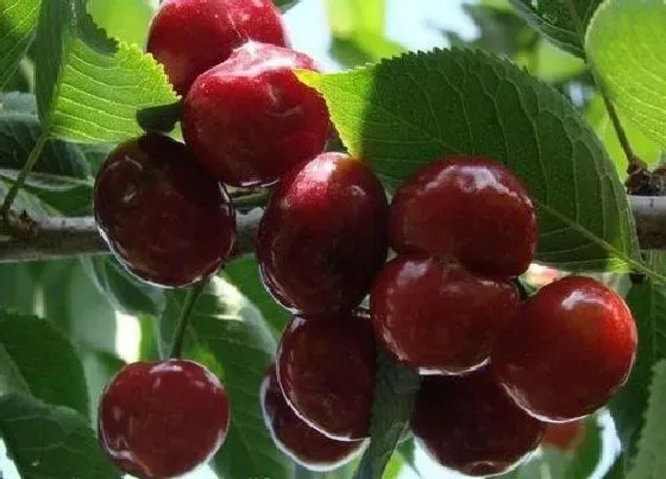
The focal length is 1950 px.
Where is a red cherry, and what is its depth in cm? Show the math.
Position in the image: (324, 235)
Edges: (302, 312), (345, 156)
Apparent size = sqrt((345 - 302)**2 + (312 - 156)**2) = 162 px
Physical size ~ 2.5 cm
Depth = focal length * physical size / apparent size = 1950 * 2.5 / 162 = 30.1 cm
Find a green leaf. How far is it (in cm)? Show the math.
Position in the image: (492, 128)
Edges: (300, 75), (632, 218)
Apparent size = sqrt((632 - 300)**2 + (218 - 75)**2) = 361 px
Physical size ~ 5.5 cm
Depth = focal length * physical size / apparent size = 1950 * 5.5 / 361 = 29.7 cm
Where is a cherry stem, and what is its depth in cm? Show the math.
Position in the image: (186, 317)
Edges: (173, 358), (205, 279)
Apparent size = sqrt((205 - 173)**2 + (358 - 279)**2) = 85 px
Physical size ~ 1.5 cm
Depth = focal length * physical size / apparent size = 1950 * 1.5 / 85 = 34.4 cm
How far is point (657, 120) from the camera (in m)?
0.31
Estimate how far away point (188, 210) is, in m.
0.31
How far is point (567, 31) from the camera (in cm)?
36.9
